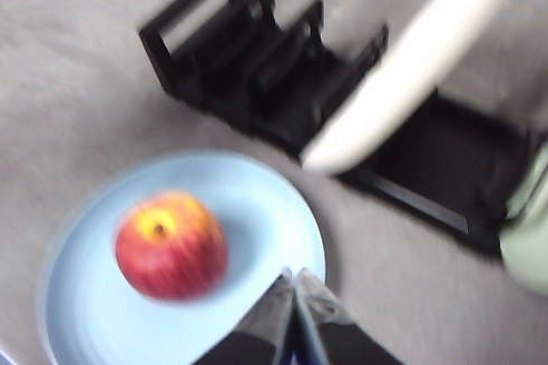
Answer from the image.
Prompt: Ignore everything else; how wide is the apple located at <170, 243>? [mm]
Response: About 68 mm

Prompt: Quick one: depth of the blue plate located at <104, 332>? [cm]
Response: About 35.4 cm

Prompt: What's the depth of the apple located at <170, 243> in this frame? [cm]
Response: About 31.6 cm

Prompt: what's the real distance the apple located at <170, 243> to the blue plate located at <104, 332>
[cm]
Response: About 9.5 cm

